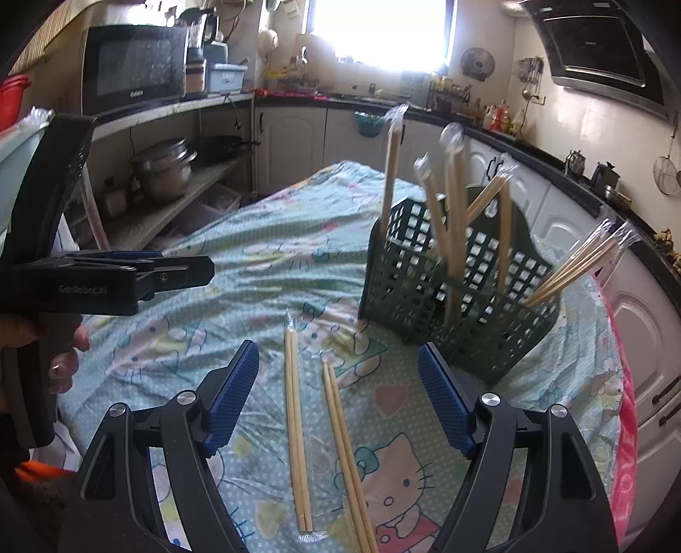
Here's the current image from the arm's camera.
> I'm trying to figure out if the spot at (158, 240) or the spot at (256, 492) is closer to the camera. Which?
spot at (256, 492)
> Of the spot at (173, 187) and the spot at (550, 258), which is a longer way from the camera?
spot at (173, 187)
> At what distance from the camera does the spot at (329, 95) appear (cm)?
151.5
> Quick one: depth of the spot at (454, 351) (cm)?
23.5
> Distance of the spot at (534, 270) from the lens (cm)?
20.8
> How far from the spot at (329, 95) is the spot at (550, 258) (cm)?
174.0
